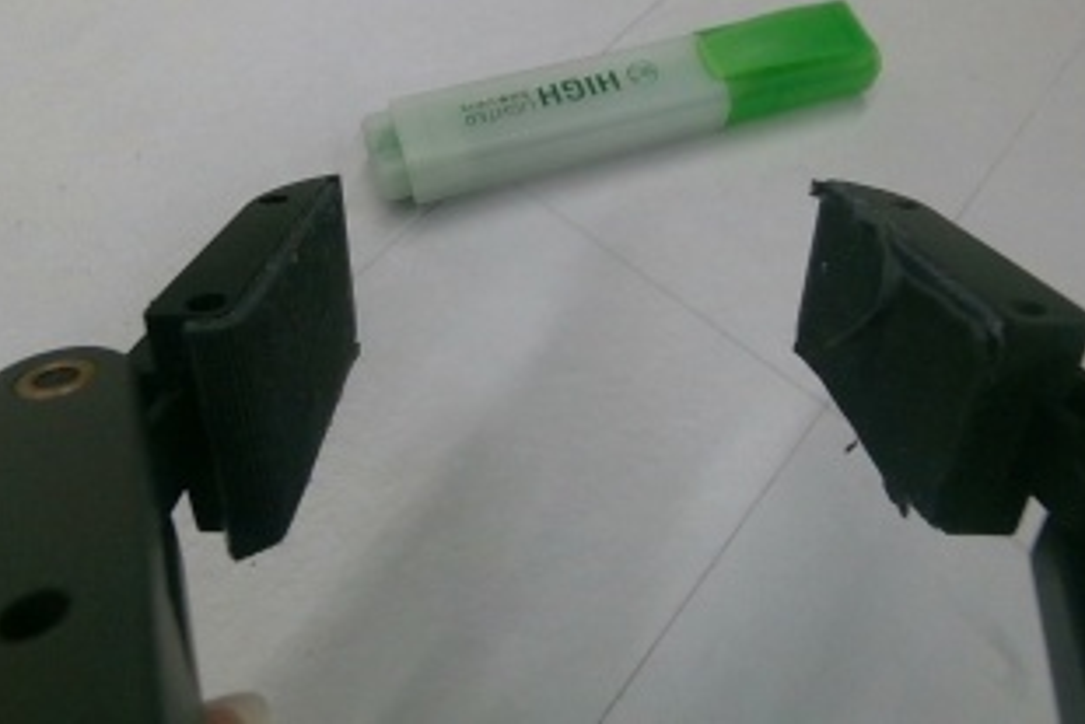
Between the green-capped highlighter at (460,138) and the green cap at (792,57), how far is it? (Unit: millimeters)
Approximately 79 mm
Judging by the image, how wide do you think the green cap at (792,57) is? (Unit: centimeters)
Approximately 2.3 cm
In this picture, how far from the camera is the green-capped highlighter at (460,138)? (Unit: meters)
Approximately 0.166 m
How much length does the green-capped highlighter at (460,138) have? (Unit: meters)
Approximately 0.119 m
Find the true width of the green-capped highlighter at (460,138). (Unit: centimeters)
Approximately 2.3 cm
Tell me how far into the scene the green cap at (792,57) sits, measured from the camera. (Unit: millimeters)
Approximately 175 mm
